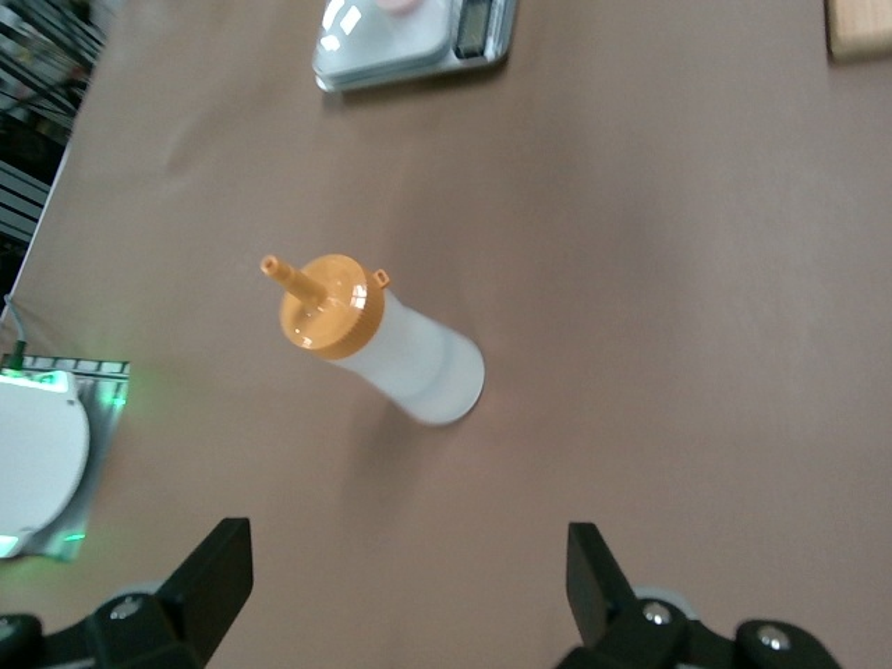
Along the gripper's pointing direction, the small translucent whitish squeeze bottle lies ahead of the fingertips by 112 mm.
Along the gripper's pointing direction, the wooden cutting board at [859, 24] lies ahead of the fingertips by 226 mm.
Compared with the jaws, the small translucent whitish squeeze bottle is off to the left.
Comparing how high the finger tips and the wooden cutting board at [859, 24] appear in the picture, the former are lower.
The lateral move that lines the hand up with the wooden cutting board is 290 mm right.
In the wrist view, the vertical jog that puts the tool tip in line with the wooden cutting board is 246 mm up.
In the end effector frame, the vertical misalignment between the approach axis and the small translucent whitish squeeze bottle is 58 mm up.
